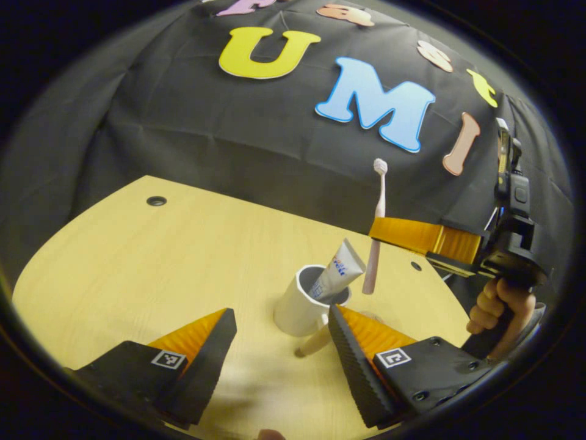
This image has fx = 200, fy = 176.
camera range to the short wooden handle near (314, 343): 0.254 metres
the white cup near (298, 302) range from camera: 0.285 metres
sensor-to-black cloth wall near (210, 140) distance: 0.717 metres
